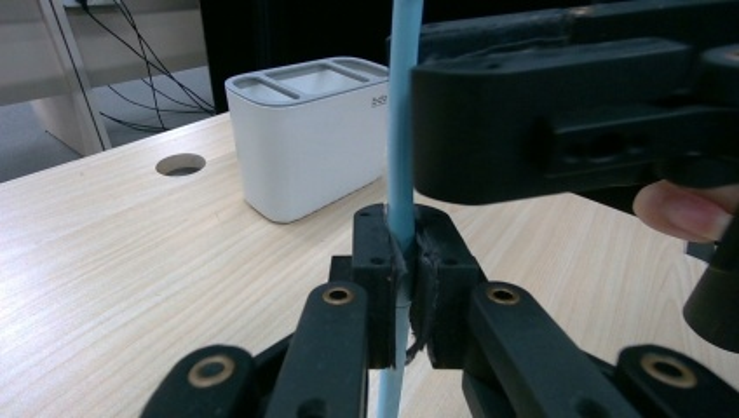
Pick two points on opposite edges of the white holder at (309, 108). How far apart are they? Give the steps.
True size ≈ 13.2 cm
Edges: (303, 62), (327, 203)
Size in pixels = √((327 − 303)² + (203 − 62)²) = 143 px
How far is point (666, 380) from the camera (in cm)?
6.3
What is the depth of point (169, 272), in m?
0.280
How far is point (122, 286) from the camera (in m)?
0.267
